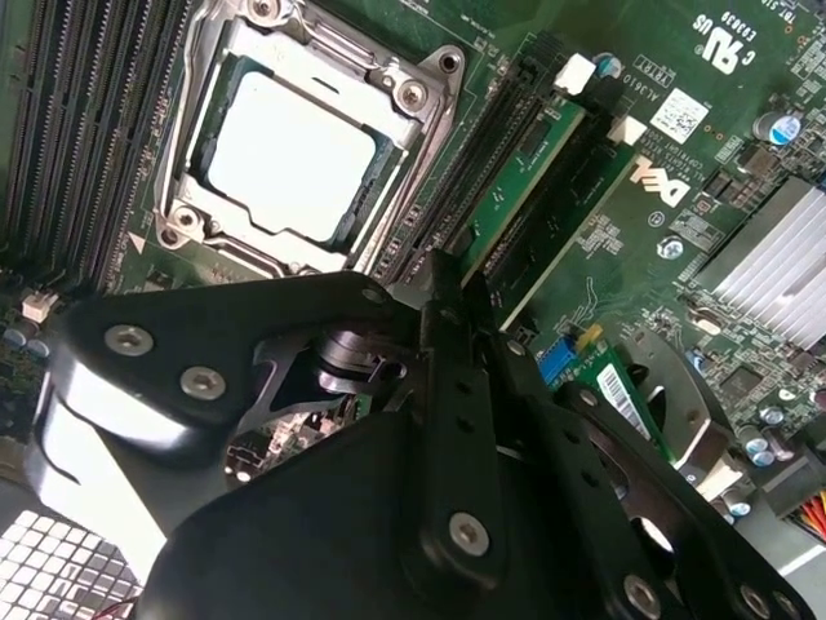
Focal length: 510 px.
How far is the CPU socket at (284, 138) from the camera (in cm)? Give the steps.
True span ≈ 7.7 cm
Opposite edges: (179, 108), (423, 179)
Span in pixels = √((423 − 179)² + (179 − 108)²) = 254 px
Depth = focal length × true span ÷ span in pixels = 510 × 7.7 ÷ 254 = 15.5 cm
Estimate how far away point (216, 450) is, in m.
0.07
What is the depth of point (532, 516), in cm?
8.1
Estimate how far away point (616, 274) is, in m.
0.18
